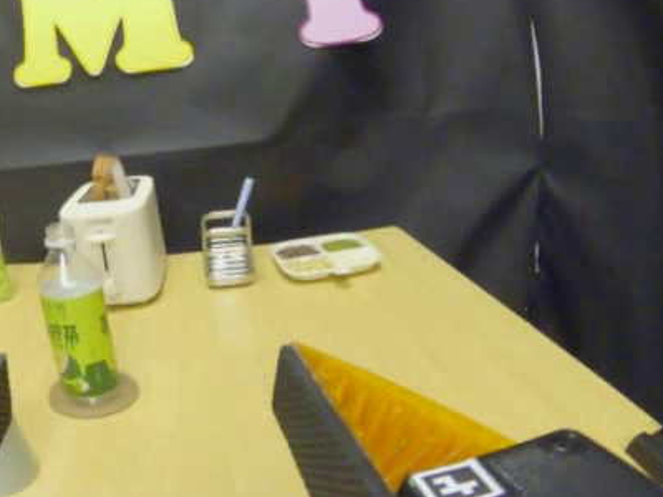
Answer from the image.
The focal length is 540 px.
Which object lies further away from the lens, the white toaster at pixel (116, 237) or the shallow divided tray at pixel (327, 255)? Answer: The shallow divided tray.
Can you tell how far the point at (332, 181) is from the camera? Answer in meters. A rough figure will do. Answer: 1.03 m.
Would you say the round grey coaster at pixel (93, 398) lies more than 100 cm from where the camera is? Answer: No.
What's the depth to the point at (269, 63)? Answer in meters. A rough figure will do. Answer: 0.93 m.
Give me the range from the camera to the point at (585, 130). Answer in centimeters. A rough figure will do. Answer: 97 cm.
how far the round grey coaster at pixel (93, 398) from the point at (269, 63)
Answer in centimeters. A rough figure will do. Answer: 74 cm.
